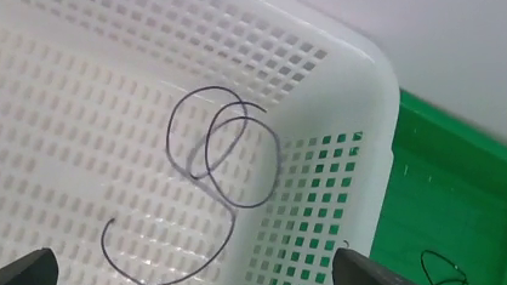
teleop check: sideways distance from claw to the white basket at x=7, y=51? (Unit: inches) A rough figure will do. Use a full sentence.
The lateral shift required before the jaws line up with the white basket at x=7, y=51 is 5 in left.
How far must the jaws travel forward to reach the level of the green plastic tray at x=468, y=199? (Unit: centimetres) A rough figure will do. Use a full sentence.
The remaining forward travel before the fingers are even with the green plastic tray at x=468, y=199 is 19 cm.
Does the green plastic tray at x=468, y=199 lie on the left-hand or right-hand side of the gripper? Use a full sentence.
Relative to the end effector, the green plastic tray at x=468, y=199 falls on the right.
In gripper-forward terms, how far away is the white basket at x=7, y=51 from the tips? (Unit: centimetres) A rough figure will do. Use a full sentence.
Looking down the gripper's axis, the fingertips are behind the white basket at x=7, y=51 by 21 cm.
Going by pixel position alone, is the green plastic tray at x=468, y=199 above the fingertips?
Yes.
